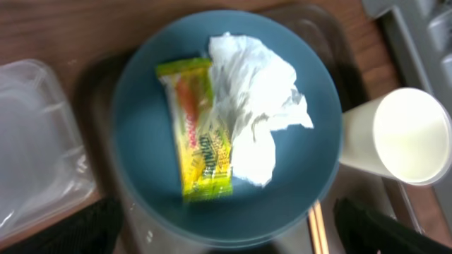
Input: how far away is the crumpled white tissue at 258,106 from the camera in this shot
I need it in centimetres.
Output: 21.4 cm.
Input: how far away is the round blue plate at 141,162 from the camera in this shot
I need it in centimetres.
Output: 20.4 cm.
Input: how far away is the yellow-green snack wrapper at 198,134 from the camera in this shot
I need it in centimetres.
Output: 21.5 cm.
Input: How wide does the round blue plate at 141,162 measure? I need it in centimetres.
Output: 20.0 cm.
